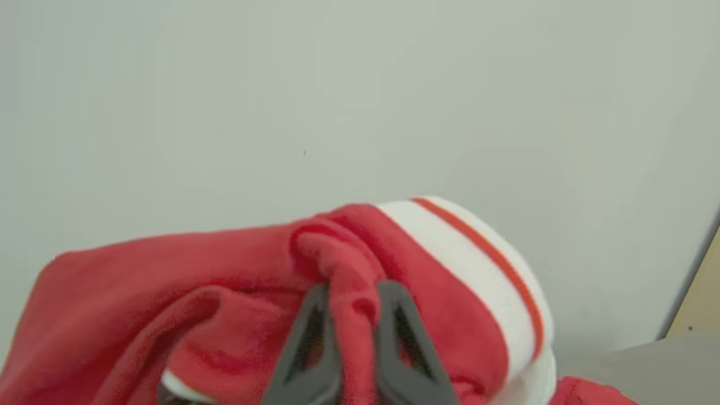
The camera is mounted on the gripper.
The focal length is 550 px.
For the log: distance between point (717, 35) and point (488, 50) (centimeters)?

About 70.0 cm.

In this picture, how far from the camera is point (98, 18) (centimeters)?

About 52.4 cm.

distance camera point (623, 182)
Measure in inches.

About 47.4 in.

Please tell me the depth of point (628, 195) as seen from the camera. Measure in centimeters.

About 123.4 cm.

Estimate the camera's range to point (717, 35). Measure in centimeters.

About 121.4 cm.

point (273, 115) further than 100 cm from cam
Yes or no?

No.

